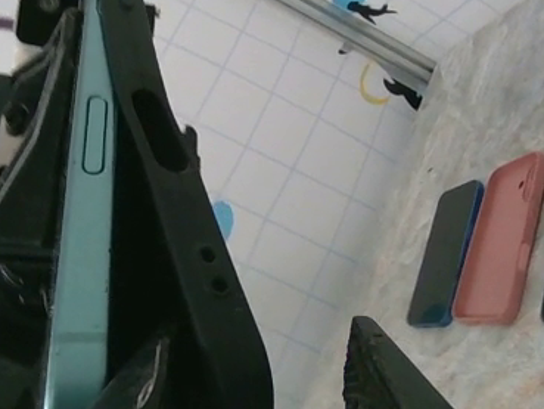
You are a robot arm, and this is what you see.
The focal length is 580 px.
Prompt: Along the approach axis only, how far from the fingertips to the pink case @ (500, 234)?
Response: About 33.6 centimeters, forward only.

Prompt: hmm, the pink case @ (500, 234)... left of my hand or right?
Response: Pretty sure it's right.

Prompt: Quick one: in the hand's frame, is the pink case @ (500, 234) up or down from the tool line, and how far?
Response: Move 21.4 centimeters down.

